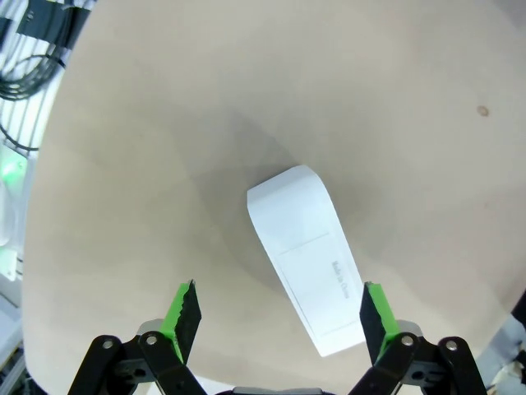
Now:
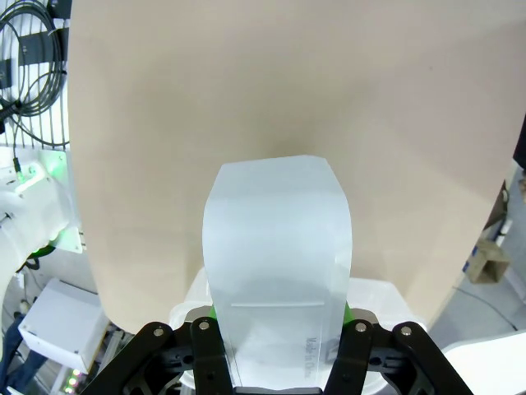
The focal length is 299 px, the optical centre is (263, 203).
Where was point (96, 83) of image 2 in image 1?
[100, 93]
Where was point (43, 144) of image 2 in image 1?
[6, 138]
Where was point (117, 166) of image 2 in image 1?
[89, 216]
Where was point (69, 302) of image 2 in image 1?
out of view
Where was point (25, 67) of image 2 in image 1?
[21, 36]
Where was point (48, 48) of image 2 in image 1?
[54, 25]
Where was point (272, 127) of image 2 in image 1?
hidden
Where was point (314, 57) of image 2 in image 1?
[388, 165]
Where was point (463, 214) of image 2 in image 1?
hidden
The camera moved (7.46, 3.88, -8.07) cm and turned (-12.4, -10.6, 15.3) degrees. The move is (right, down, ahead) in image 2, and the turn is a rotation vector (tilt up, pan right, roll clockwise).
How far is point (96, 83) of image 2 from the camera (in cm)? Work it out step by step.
Match in image 1: (100, 93)
Lens distortion: too large to triangulate
Depth by eye ~ 29.1 cm
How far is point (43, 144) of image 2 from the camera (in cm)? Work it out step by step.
Match in image 1: (6, 138)
Lens distortion: too large to triangulate
Depth by eye ~ 46.8 cm
